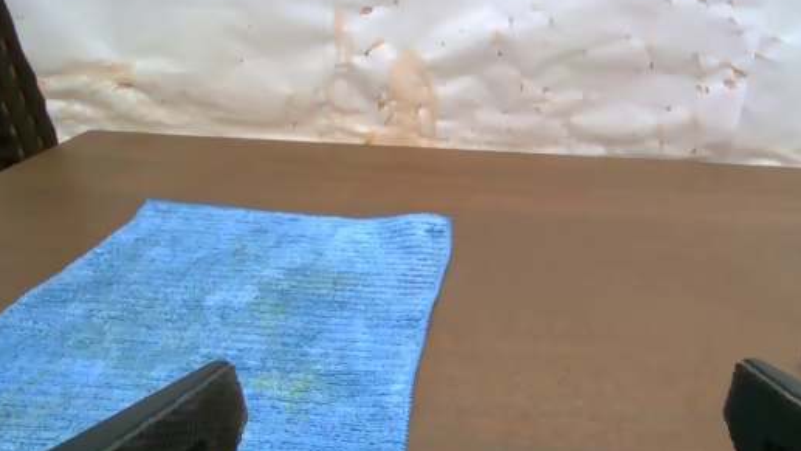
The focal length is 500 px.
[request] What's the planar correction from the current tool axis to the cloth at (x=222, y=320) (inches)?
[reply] 7.3 in to the left / 5.9 in down.
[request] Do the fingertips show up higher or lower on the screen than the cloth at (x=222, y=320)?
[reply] Lower.
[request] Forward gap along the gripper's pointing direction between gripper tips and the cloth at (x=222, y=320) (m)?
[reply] 0.190 m.
